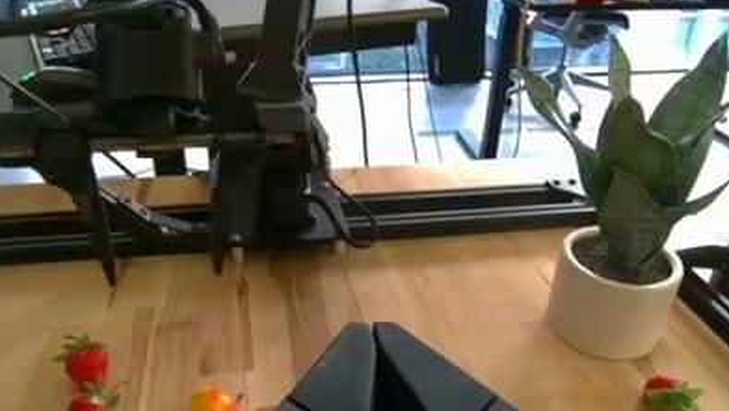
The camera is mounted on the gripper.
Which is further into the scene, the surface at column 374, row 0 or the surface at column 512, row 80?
the surface at column 512, row 80

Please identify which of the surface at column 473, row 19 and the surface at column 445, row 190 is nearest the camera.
the surface at column 445, row 190

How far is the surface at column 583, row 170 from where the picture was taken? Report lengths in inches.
18.1 inches

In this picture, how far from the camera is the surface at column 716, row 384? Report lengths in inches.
19.2 inches

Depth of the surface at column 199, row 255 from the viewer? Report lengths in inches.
24.1 inches

